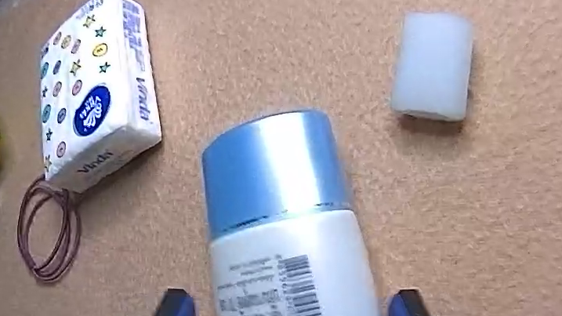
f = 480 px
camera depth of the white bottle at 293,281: 11.5 centimeters
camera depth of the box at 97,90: 17.7 centimeters
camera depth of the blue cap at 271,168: 12.4 centimeters
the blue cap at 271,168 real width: 3.9 centimeters
